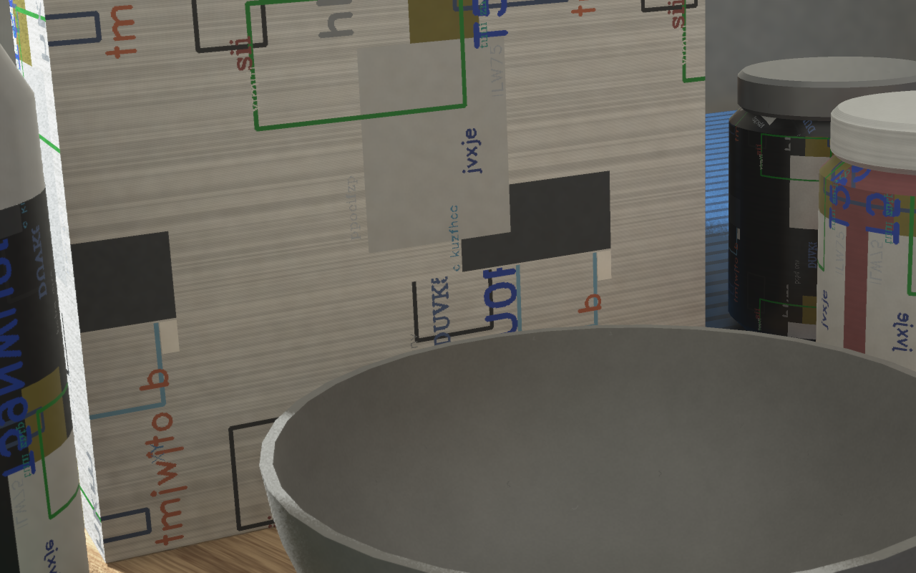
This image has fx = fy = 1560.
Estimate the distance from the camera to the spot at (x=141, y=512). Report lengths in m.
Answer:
0.449 metres
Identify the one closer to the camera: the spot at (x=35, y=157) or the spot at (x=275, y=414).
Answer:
the spot at (x=35, y=157)
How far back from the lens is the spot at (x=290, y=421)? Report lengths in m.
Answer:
0.377 metres
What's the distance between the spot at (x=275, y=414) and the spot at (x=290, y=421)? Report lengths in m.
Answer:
0.084 metres
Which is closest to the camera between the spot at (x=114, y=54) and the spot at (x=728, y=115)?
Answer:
the spot at (x=114, y=54)
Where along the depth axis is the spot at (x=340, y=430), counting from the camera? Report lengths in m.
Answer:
0.401 metres
